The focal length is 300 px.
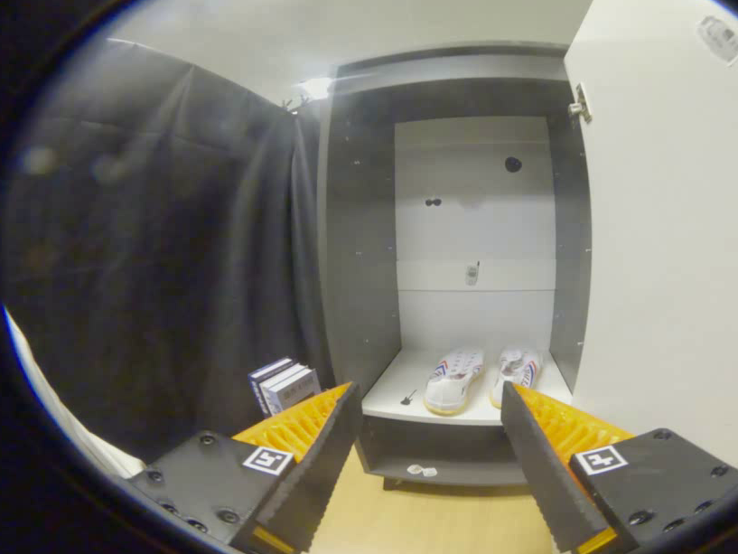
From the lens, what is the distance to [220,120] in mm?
733

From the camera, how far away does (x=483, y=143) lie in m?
0.558

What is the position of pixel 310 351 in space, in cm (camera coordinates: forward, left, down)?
(110.9, 23.9, 32.4)

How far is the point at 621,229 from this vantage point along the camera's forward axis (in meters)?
0.218

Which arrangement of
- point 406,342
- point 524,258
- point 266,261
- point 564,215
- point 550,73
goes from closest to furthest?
1. point 550,73
2. point 564,215
3. point 524,258
4. point 406,342
5. point 266,261

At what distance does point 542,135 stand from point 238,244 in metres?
0.918

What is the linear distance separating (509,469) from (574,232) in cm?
50.8

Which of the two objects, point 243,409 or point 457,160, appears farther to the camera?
point 243,409

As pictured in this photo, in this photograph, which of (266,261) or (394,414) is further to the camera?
(266,261)

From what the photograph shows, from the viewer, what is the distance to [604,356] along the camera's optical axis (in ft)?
0.814

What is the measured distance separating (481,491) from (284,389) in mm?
505

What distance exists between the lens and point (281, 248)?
1.070 metres

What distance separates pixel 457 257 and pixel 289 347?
0.768 metres

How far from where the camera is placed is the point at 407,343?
0.681 meters

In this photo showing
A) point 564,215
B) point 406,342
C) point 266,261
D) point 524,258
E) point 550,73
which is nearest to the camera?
point 550,73

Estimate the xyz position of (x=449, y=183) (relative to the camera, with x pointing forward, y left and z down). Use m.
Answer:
(0.602, -0.168, -0.238)

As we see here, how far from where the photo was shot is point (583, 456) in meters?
0.054

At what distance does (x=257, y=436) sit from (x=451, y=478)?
1.629ft

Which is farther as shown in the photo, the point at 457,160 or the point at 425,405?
the point at 457,160

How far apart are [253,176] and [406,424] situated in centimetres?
96.5

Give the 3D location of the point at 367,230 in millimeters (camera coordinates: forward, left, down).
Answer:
(517, 5, -92)

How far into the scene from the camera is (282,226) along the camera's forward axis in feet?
3.501

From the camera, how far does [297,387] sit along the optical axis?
664mm
